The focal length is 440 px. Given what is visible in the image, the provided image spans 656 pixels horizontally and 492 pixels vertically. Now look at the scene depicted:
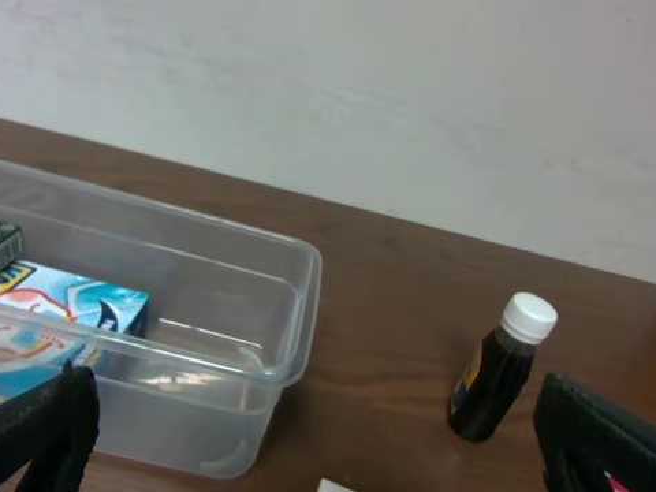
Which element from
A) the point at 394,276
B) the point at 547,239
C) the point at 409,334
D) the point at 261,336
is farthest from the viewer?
the point at 547,239

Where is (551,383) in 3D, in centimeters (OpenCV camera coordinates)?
(4.5, 2.7, 9.0)

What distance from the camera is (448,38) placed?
51.6cm

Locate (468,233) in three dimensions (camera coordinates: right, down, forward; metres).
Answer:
(0.199, -0.019, 0.638)

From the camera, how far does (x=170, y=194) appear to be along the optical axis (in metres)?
0.52

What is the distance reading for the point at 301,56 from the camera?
1.728 feet

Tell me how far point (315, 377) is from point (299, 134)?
341 mm

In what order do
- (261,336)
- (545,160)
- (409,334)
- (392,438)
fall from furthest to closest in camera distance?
(545,160)
(409,334)
(261,336)
(392,438)

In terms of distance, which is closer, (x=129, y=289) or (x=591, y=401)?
(x=591, y=401)

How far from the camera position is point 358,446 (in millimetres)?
297

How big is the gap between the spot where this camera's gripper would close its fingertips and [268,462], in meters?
0.20

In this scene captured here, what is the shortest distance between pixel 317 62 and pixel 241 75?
9.5 cm

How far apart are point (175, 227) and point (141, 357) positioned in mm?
126

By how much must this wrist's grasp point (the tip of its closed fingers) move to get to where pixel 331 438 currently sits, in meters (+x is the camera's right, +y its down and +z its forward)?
(0.005, 0.094, 0.201)

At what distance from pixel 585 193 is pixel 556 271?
112mm

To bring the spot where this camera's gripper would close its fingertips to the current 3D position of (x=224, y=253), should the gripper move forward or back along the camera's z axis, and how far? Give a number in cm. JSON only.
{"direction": "forward", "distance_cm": 21.2}

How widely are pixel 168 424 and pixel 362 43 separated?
459mm

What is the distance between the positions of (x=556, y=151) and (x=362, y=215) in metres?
0.26

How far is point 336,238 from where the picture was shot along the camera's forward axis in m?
0.54

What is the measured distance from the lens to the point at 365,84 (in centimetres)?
54.2

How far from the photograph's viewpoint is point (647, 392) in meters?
0.43

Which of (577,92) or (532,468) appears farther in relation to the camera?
(577,92)

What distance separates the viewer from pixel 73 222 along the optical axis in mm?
300

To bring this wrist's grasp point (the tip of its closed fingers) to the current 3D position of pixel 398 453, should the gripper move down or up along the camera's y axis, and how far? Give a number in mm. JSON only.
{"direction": "down", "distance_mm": 105}

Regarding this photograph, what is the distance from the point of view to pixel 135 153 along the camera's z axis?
0.59 m

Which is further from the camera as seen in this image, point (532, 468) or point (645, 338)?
point (645, 338)

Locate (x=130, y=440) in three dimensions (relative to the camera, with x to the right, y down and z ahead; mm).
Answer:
(-106, 104, 234)
